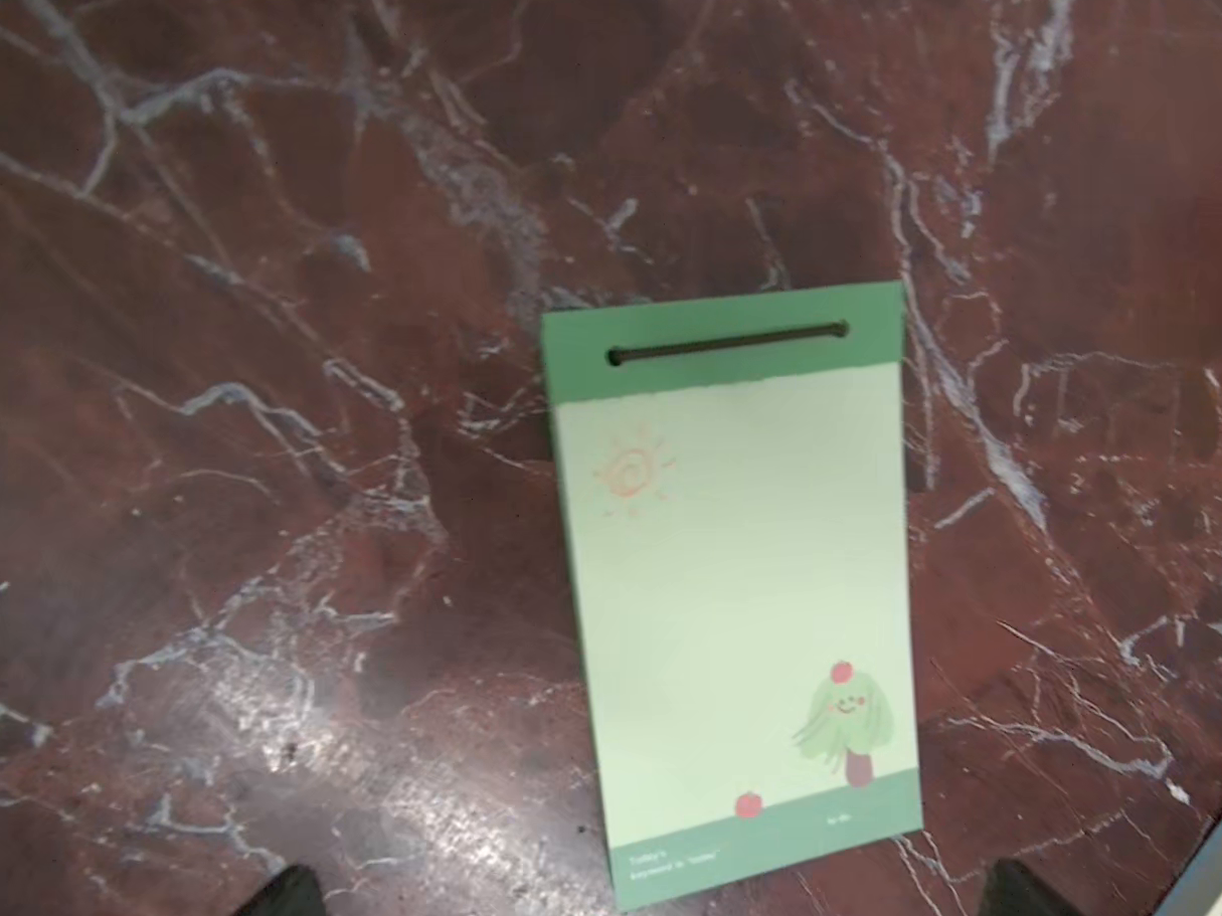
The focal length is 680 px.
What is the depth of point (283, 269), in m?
0.156
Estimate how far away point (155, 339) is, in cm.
15.1
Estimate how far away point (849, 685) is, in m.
0.186
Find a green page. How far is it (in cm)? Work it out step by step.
Pixel: (728, 452)
Edges: (721, 299), (770, 868)
Size in the image = √((770 − 721)² + (868 − 299)²) = 571 px
Physical size ≈ 14.1 cm
Depth = focal length × physical size / size in the image = 680 × 14.1 / 571 = 16.8 cm
